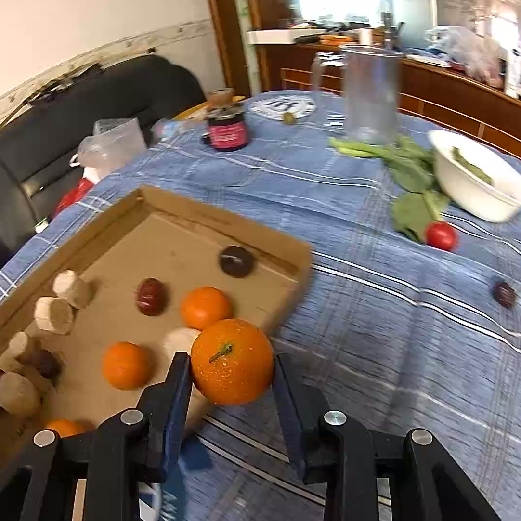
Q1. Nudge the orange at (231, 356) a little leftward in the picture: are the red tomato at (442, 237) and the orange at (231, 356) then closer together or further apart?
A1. further apart

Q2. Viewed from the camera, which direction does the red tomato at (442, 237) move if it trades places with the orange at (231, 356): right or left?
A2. left

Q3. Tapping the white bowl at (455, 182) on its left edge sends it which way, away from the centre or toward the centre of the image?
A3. away from the centre

